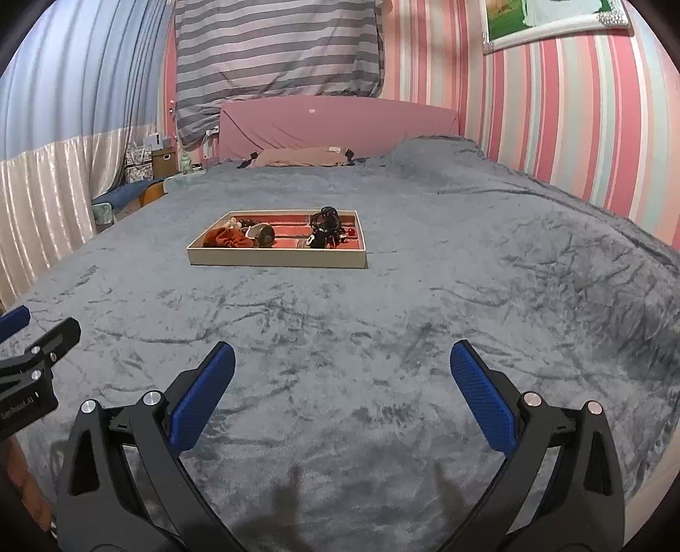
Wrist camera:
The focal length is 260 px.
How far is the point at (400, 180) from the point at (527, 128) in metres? 0.878
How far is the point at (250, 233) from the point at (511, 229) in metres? 0.592
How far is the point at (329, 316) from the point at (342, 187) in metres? 0.796
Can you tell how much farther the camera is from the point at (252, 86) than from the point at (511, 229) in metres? 1.130
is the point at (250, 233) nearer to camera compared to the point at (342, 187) Yes.
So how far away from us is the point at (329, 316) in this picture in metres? 0.335
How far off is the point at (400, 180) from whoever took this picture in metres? 1.262
